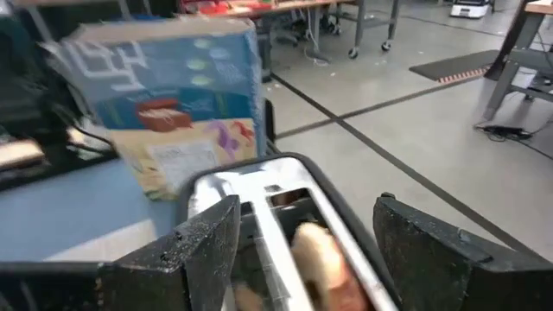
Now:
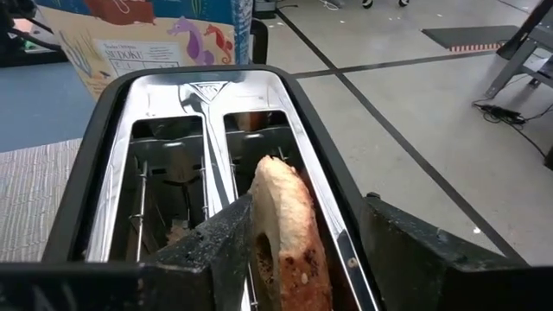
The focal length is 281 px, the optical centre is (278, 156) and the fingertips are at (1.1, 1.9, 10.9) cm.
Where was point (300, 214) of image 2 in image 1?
[336, 260]
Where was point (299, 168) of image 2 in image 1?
[328, 227]
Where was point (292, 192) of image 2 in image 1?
[327, 246]
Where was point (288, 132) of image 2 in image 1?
[314, 202]
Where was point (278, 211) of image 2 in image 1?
[319, 261]
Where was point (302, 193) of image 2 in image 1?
[334, 245]
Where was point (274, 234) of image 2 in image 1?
[319, 278]
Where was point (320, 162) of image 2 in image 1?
[342, 220]
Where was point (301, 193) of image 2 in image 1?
[333, 245]
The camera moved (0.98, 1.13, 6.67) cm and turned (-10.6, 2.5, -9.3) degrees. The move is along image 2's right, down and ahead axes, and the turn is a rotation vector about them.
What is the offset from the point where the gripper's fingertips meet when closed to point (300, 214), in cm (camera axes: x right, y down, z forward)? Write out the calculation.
Same point in image 1: (336, 260)
Lens distortion: small
With the camera's turn undone = (336, 260) rotated by (10.6, -2.5, 9.3) degrees = (308, 210)
Shift in x = 308 - 300 = 8 px, too small to triangulate
Depth ≈ 9.9 cm
Right of the camera = (x - centre x) · depth / focal length = (300 - 278) · 9.9 / 281 = 0.8 cm
Down from the camera = (y - centre y) · depth / focal length = (214 - 156) · 9.9 / 281 = 2.0 cm
From the fingertips = (right, down, depth) - fingertips = (0.8, 2.0, 9.9) - (1.1, 1.9, 10.9) = (-0.3, 0.1, -1.0) cm
If I closed now, would that point be between the fingertips? yes
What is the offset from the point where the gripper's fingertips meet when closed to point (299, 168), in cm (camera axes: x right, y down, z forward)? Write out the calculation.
Same point in image 1: (328, 227)
Lens distortion: small, but the shift is too small to rely on once the turn is undone
Depth ≈ 13.4 cm
Right of the camera = (x - centre x) · depth / focal length = (299 - 278) · 13.4 / 281 = 1.0 cm
Down from the camera = (y - centre y) · depth / focal length = (168 - 156) · 13.4 / 281 = 0.6 cm
From the fingertips = (right, down, depth) - fingertips = (1.0, 0.6, 13.4) - (1.1, 1.9, 10.9) = (-0.1, -1.3, 2.5) cm
If I closed now, would that point be between the fingertips? no
